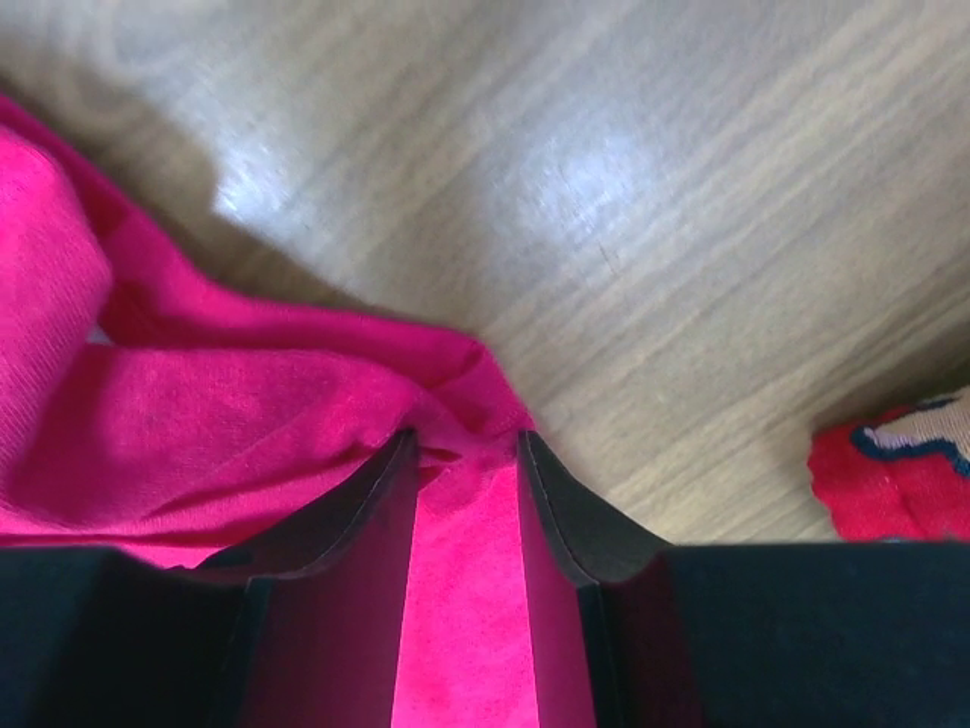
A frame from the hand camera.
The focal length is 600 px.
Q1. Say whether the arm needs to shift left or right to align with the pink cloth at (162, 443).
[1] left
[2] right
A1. 1

